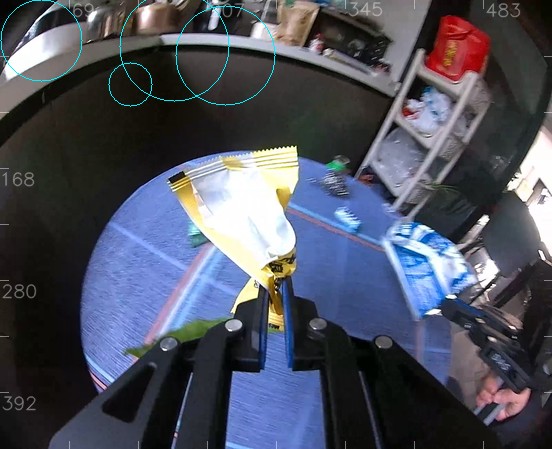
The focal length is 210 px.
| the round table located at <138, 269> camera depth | 20 centimeters |
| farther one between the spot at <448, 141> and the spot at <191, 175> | The spot at <448, 141> |
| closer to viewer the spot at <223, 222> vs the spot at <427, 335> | The spot at <223, 222> |
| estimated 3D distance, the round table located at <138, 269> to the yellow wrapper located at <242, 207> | 17 centimeters |
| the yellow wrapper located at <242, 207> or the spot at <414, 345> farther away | The spot at <414, 345> |
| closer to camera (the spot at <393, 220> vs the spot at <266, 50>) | The spot at <393, 220> |
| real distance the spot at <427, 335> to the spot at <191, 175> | 36 centimeters |
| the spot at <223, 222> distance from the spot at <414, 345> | 30 centimeters |
